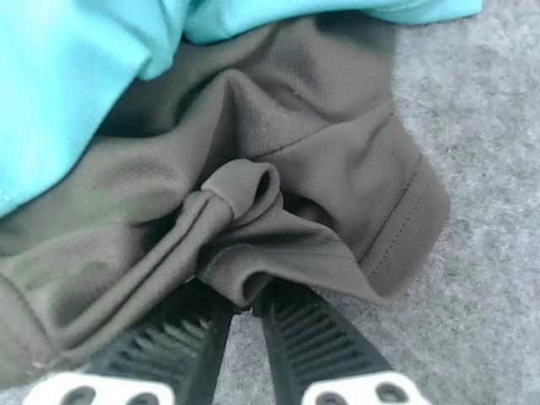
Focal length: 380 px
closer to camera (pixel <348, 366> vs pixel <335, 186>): pixel <348, 366>
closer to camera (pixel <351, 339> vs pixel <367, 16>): pixel <351, 339>
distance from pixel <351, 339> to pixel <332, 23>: 11.9 cm
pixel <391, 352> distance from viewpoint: 13.9 cm
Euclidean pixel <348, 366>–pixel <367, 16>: 13.3 cm
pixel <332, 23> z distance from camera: 15.0 cm
